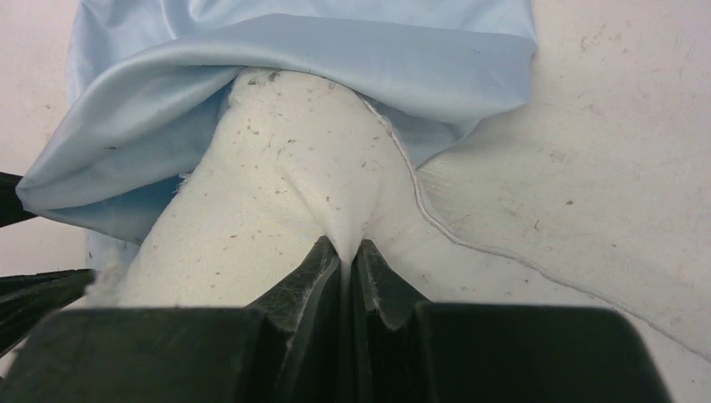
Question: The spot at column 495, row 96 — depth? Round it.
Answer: ~24 centimetres.

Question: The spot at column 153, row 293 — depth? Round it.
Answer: ~18 centimetres.

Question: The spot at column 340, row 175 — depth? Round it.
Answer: ~15 centimetres.

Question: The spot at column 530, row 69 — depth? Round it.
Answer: ~28 centimetres.

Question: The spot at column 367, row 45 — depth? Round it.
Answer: ~20 centimetres.

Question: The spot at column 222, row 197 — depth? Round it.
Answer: ~17 centimetres.

